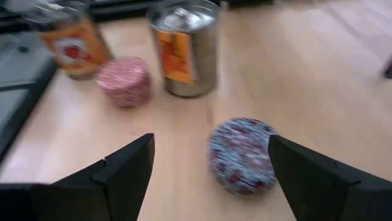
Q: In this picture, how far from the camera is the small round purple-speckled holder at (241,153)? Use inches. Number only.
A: 6.1
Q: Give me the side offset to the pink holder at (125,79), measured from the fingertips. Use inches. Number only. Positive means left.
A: 3.5
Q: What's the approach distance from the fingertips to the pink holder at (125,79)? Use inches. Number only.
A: 5.1
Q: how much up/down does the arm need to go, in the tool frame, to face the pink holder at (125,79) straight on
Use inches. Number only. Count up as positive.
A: 0.3
